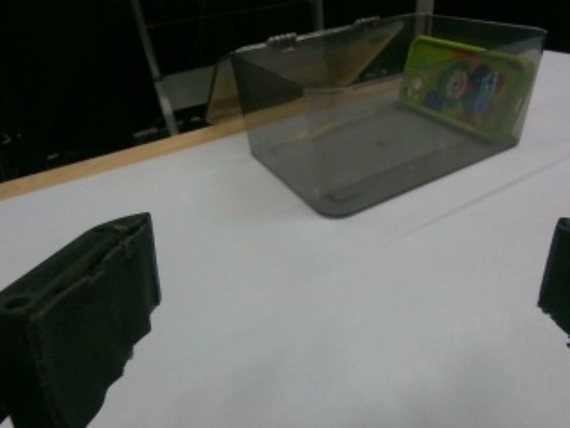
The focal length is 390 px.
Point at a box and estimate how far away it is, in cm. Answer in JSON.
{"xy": [385, 99], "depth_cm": 26.1}
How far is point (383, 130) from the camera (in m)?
0.273
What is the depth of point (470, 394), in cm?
17.9
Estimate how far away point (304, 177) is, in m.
0.297
